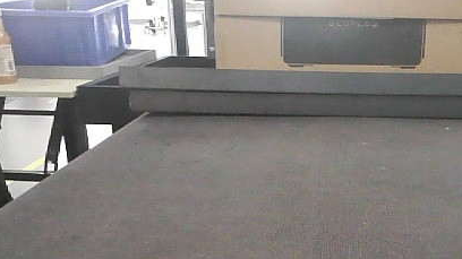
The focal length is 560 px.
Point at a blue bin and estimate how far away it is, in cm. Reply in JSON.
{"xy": [88, 34], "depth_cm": 147.3}
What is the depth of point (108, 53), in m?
1.600
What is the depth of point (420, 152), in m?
0.780
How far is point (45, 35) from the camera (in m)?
1.458
